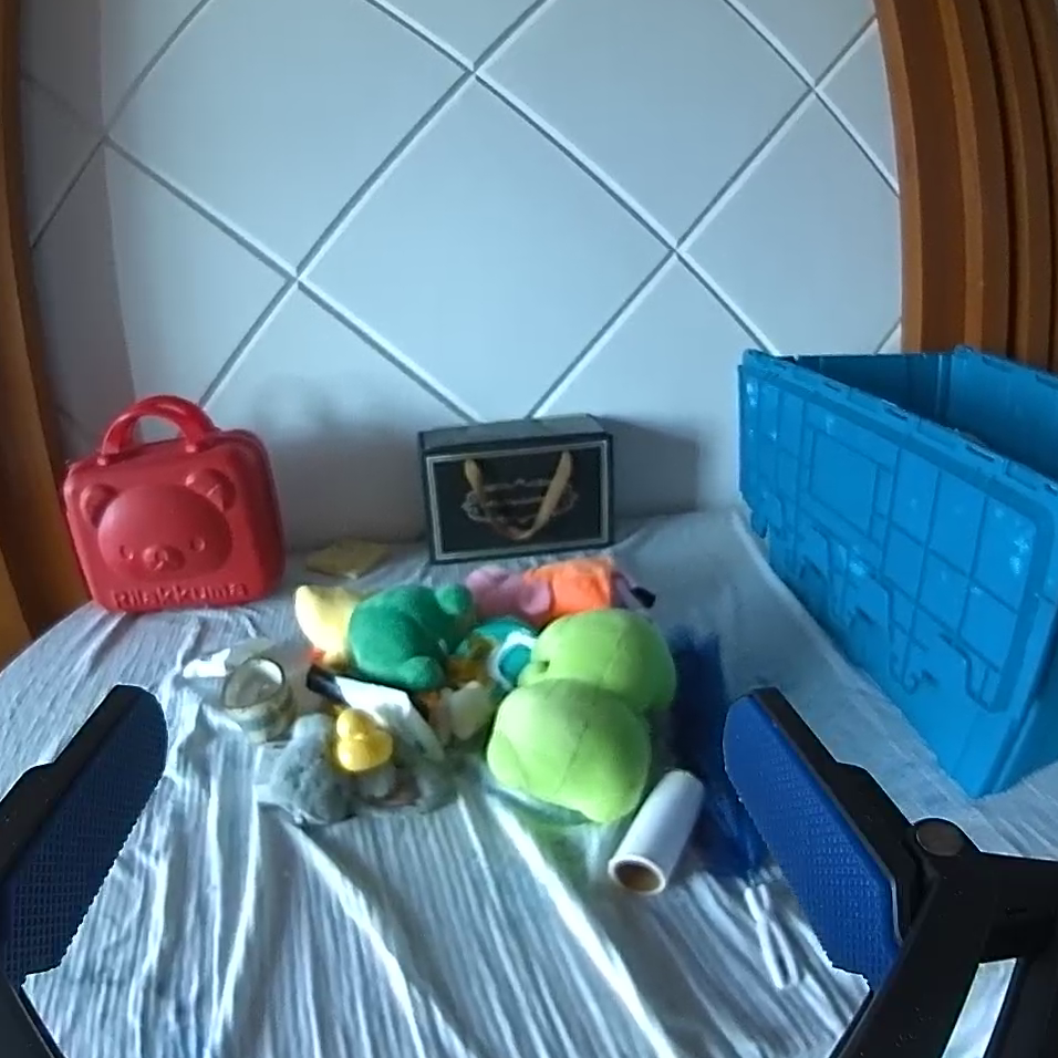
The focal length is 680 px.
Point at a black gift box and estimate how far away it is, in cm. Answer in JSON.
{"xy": [517, 487], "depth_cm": 98.5}
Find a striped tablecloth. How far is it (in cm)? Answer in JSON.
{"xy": [373, 977], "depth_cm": 39.1}
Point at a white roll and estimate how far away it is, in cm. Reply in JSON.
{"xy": [657, 833], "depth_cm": 45.1}
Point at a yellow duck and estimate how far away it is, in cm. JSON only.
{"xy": [359, 742], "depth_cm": 53.4}
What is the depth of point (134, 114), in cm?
88.6
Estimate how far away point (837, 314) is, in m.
1.046
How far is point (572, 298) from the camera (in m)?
1.029
